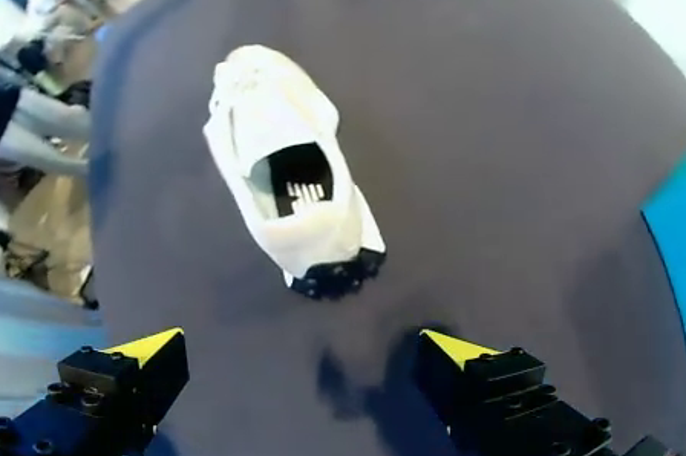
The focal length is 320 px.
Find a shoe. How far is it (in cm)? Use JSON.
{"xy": [270, 132], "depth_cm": 23.3}
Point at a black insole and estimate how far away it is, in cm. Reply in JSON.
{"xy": [300, 170], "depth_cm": 28.5}
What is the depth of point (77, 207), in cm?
166.9
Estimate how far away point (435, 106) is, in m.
0.30
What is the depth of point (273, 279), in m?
0.31
